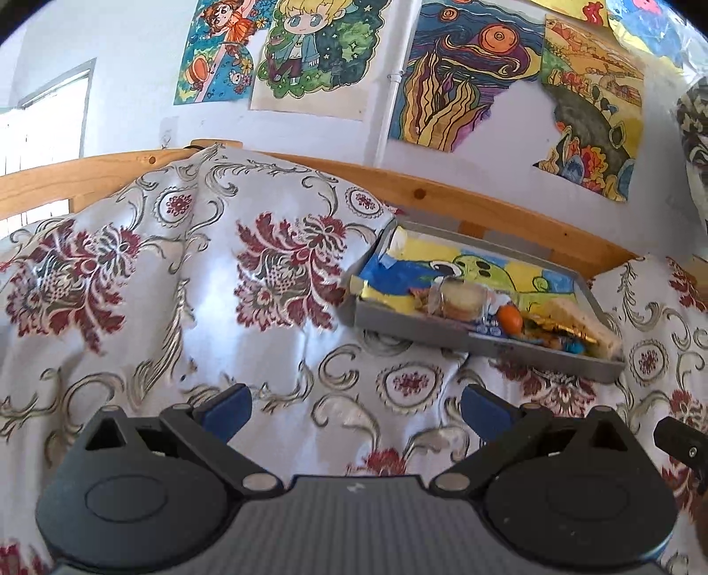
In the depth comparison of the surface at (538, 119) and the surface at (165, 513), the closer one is the surface at (165, 513).
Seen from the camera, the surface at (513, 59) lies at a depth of 17.8 in.
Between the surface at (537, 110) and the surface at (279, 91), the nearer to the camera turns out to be the surface at (537, 110).
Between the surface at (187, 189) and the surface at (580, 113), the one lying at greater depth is the surface at (580, 113).
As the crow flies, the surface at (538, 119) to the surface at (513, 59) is 5.3 in.
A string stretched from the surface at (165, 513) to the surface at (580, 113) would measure 30.2 in.
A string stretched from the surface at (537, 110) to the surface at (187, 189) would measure 25.1 in.
